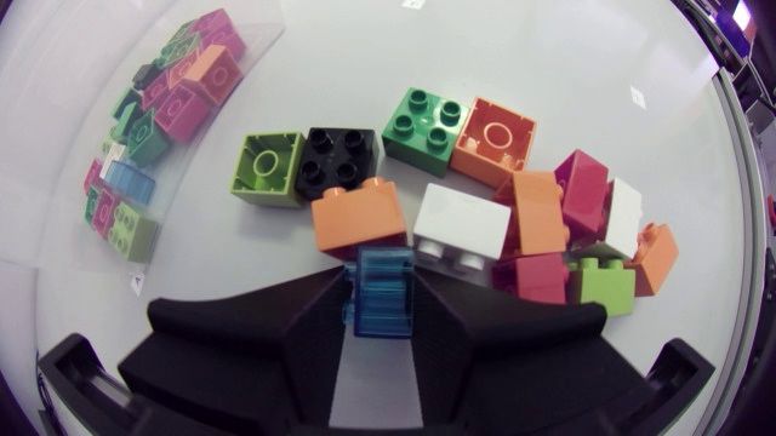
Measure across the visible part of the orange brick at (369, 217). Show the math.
Actual size ≈ 3.2 cm
Edge pixels: (314, 232), (400, 209)
Size in pixels = √((400 - 314)² + (232 - 209)²) = 89 px
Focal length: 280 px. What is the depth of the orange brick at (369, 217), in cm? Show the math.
Depth = focal length × actual size / size in pixels = 280 × 3.2 / 89 = 10.1 cm
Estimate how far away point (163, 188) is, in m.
0.136
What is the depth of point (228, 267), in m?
0.129
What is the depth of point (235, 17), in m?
0.134
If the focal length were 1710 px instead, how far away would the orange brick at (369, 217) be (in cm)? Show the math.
Depth = focal length × actual size / size in pixels = 1710 × 3.2 / 89 = 61.5 cm
